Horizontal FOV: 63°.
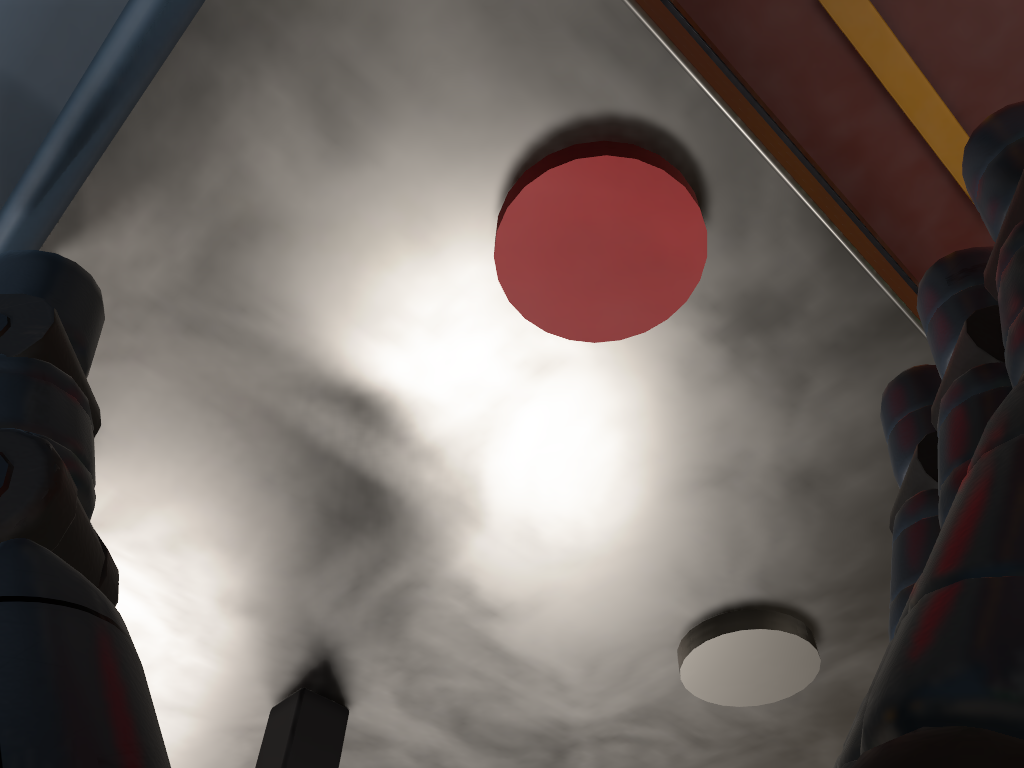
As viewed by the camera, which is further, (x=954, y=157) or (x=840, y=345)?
(x=954, y=157)

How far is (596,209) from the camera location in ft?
0.614

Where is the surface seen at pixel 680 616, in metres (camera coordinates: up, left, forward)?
(-0.083, -0.060, 0.295)

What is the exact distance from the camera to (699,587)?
0.284 meters

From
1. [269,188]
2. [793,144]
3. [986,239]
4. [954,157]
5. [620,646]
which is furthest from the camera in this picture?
[986,239]

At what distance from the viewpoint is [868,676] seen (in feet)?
1.035

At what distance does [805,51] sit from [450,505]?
3.013ft

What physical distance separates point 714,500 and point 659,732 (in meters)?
0.140

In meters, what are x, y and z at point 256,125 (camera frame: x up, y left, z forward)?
(0.058, 0.057, 0.185)

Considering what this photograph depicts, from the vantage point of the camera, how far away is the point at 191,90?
18.0 centimetres

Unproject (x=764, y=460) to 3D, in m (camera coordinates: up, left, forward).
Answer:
(-0.023, -0.075, 0.246)

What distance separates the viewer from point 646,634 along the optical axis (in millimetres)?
302

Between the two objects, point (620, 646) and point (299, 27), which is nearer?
point (299, 27)

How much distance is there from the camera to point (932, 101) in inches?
39.55

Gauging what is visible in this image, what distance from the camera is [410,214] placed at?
19.8 centimetres

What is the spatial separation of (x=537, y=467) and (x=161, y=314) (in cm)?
11.4

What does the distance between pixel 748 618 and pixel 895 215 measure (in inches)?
38.62

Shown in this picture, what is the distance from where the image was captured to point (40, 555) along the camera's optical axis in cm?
8.2

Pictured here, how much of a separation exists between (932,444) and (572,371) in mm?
112

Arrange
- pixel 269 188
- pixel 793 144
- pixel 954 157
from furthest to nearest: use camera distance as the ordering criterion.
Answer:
pixel 954 157 > pixel 793 144 > pixel 269 188

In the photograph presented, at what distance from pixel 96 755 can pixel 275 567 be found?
22.4cm

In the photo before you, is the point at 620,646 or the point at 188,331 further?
the point at 620,646

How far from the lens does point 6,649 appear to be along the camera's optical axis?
0.072m
